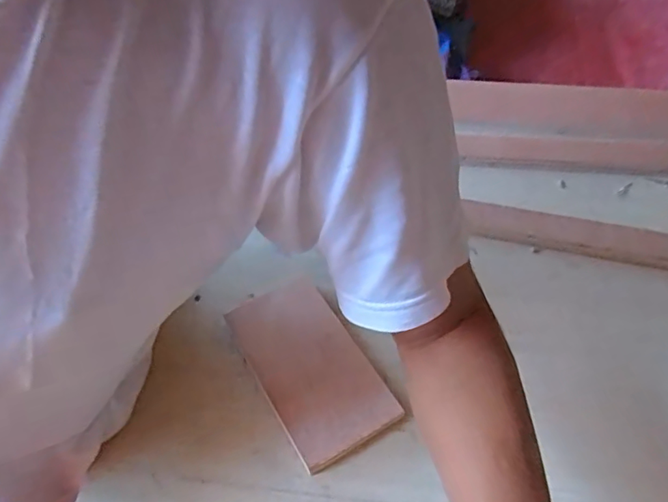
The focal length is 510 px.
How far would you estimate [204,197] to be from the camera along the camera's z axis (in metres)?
0.230

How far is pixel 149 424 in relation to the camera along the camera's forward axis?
0.486 m

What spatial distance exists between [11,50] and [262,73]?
82 millimetres

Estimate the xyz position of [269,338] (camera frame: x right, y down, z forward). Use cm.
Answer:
(-6.4, 8.7, 51.3)

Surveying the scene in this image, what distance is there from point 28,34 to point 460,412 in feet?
0.977

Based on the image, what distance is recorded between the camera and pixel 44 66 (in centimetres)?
16.8

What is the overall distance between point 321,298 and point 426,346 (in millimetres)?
195

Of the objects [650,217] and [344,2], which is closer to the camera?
[344,2]

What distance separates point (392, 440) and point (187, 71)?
387mm

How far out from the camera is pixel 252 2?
7.26 inches

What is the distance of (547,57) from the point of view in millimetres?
1926

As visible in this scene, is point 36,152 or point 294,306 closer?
point 36,152

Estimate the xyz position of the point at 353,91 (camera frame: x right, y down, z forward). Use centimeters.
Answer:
(0.8, -6.3, 20.2)

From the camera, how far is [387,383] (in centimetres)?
48.7

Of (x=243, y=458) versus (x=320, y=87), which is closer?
(x=320, y=87)

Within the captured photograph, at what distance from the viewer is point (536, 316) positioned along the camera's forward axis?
1.828 feet

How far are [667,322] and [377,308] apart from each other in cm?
39.2

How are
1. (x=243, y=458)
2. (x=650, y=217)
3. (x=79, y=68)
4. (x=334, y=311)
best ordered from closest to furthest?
(x=79, y=68), (x=243, y=458), (x=334, y=311), (x=650, y=217)

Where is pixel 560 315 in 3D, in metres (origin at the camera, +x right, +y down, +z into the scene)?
(0.241, 0.068, 0.548)

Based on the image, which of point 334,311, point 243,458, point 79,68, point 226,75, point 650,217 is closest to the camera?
point 79,68

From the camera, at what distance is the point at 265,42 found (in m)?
0.191

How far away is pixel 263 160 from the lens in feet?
0.729

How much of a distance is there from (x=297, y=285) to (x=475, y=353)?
243 mm
